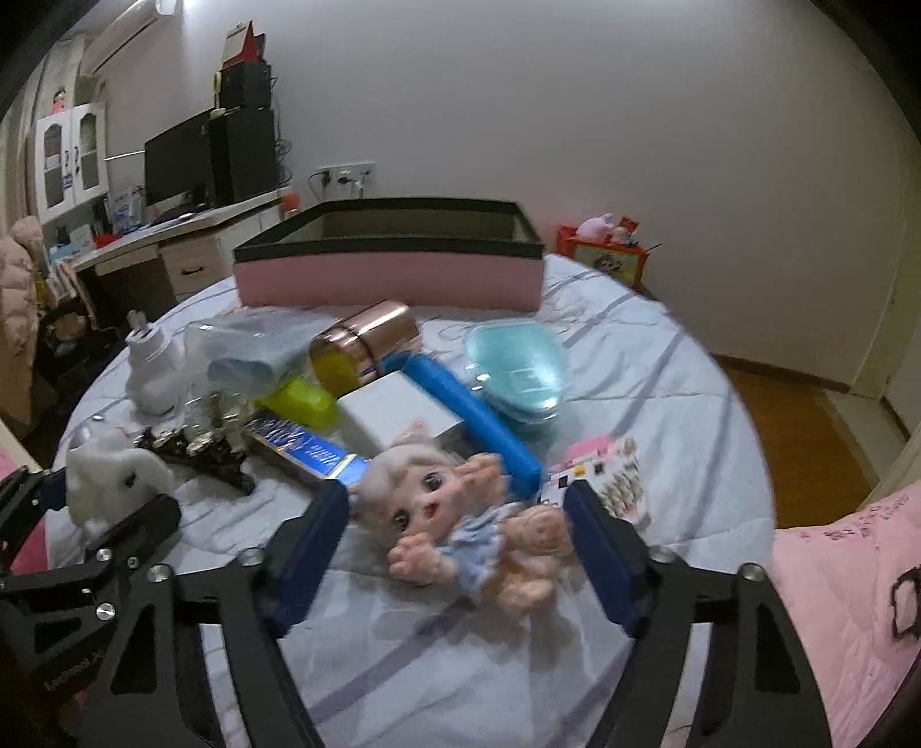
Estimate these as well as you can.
<question>So how far is the doll near column 446, row 523 from the copper-capped jar near column 369, row 344? I need it in centimetres. Format: JSON</question>
<answer>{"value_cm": 11.0}</answer>
<question>Is it the copper-capped jar near column 369, row 344 or the doll near column 446, row 523 that's closer to the camera? Format: JSON</question>
<answer>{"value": "doll"}</answer>
<question>What is the true length of the copper-capped jar near column 369, row 344, not its size in pixels? I need it in centimetres. Format: JSON</question>
<answer>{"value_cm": 6.4}</answer>
